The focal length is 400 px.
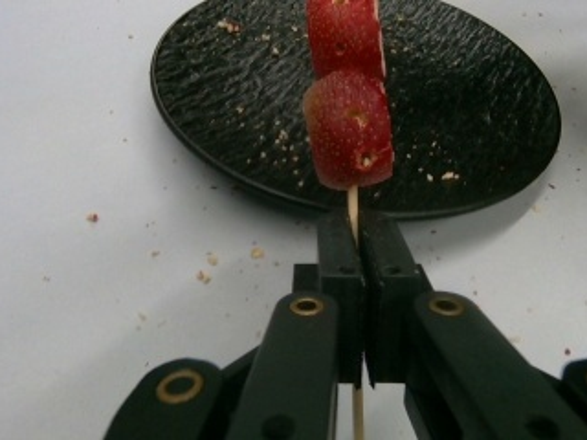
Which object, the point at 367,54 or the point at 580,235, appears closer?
the point at 367,54

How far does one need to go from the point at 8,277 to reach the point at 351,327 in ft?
0.439

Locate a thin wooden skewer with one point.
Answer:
(351, 200)

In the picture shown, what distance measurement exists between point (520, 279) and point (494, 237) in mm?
21

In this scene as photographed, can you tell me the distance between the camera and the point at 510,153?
178 mm

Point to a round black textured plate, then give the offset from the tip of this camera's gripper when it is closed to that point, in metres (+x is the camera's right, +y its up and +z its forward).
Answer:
(235,83), offset (-0.045, 0.078, 0.095)

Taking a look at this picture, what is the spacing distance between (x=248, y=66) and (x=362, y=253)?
16.2cm

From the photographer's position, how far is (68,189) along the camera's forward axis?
17.5 centimetres

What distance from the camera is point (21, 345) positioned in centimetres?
13.3

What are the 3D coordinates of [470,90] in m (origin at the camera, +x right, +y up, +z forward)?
(0.100, 0.073, 0.219)

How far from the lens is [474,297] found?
0.152 m

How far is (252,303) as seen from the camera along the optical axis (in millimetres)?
146

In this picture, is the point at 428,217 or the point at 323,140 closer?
the point at 323,140

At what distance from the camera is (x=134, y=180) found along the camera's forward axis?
0.179 m

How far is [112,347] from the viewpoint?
5.29 inches

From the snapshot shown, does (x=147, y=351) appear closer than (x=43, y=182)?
Yes

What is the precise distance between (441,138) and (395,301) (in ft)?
0.461

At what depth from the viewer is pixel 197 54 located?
0.213 meters

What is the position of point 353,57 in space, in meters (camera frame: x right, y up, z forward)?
(0.014, 0.037, 0.090)
